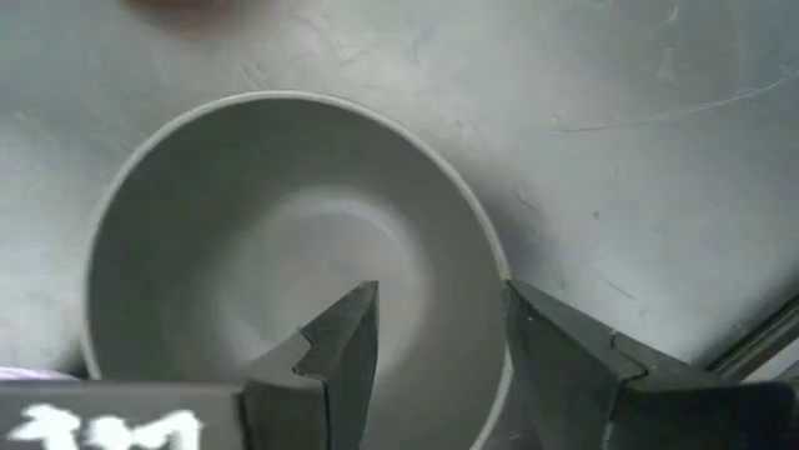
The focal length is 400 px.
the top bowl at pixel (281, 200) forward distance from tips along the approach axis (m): 0.073
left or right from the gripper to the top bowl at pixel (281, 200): left
